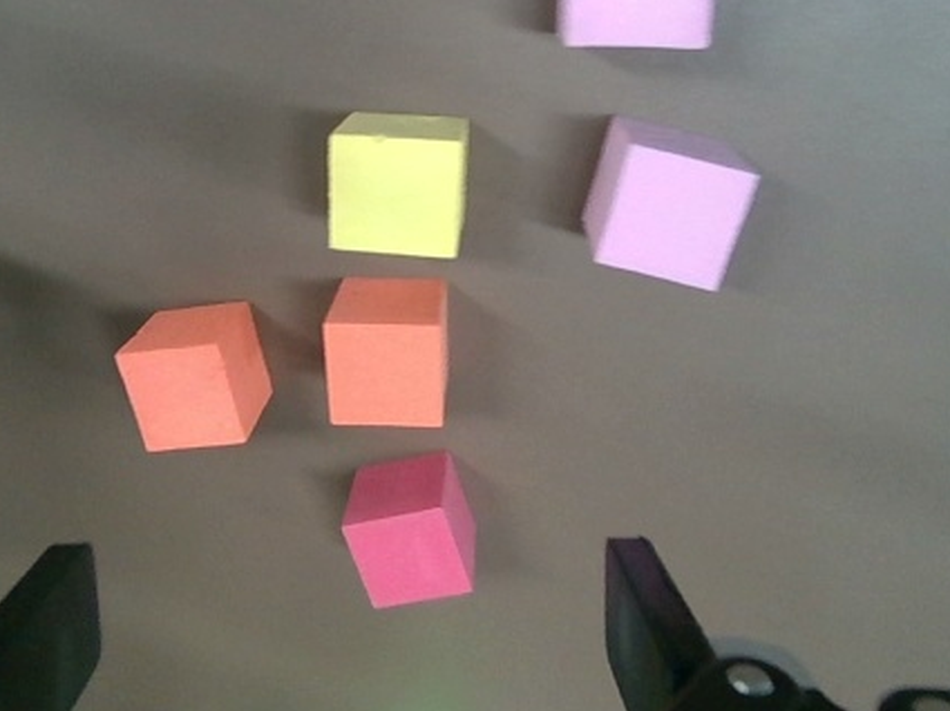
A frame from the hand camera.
Operator: Pushing the orange block near (193, 365) from its right side in the image, would it travel toward the middle or the edge of the photo?
Robot: the edge
Operator: Turn the picture a quarter turn clockwise: would the orange block near (193, 365) be below or above the yellow block near (396, 164)?
Robot: above
Operator: If objects were handed over in order from the top of the image to the bottom, which of the orange block near (193, 365) or the yellow block near (396, 164) would be handed over first?
Robot: the yellow block
